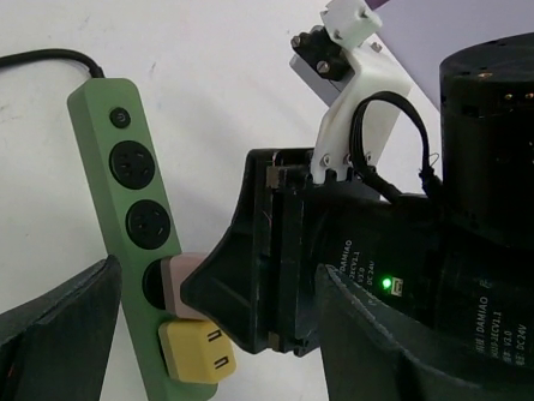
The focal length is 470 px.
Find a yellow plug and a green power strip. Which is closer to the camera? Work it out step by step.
Yellow plug: at (198, 352), depth ~ 29.7 cm
Green power strip: at (111, 129), depth ~ 33.6 cm
Depths: 29.7 < 33.6
Closer: yellow plug
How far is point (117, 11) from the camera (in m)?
0.39
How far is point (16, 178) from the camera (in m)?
0.32
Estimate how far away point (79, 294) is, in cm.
11.2
